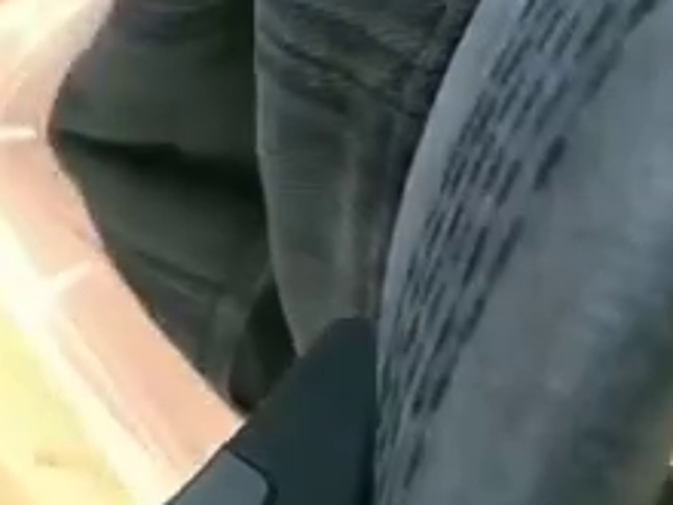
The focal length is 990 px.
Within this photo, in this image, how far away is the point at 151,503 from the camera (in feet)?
1.254

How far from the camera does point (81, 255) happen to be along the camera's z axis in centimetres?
37.2

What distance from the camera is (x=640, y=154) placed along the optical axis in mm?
67

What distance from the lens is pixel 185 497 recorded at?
0.219 ft

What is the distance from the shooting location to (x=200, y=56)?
0.715 ft

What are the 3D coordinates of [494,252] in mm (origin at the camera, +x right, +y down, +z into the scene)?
(12, 0, 78)

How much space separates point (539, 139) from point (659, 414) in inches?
0.95

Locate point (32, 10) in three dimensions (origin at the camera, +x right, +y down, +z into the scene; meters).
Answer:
(-0.112, -0.089, 0.360)

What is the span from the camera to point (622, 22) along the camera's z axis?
0.241 ft

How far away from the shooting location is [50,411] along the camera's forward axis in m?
0.384

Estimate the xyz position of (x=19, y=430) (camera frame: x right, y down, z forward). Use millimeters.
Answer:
(-123, 69, 388)

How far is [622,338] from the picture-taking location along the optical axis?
6.5 cm

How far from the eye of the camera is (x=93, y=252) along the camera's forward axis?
371 millimetres
